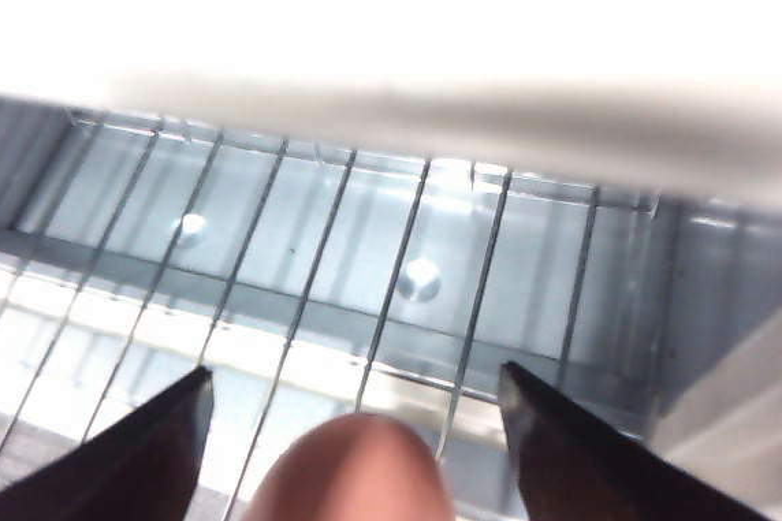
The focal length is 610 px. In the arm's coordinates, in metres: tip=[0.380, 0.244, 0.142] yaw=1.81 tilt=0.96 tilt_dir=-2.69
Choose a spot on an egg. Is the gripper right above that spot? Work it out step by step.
Egg: at (345, 499)
Where the gripper would land: (389, 420)
Offset right in the image ~ -0.008 m
Offset up in the image ~ -0.019 m
Image right, in the arm's axes = (cos(yaw), sin(yaw)) = (cos(1.81), sin(1.81)) = (-0.237, 0.972)
Image up, in the arm's axes = (-sin(yaw), cos(yaw)) = (-0.972, -0.237)
Move = offset right * image right + offset up * image up = -0.008 * (-0.237, 0.972) + (-0.019) * (-0.972, -0.237) = (0.020, -0.003) m
Goal = tip + move = (0.380, 0.244) + (0.020, -0.003) = (0.400, 0.241) m
Length of the move = sqrt(0.020**2 + (-0.003)**2) = 0.02022 m
Lined up (within 0.02 m)? 0.02022 >= 0.02, so no
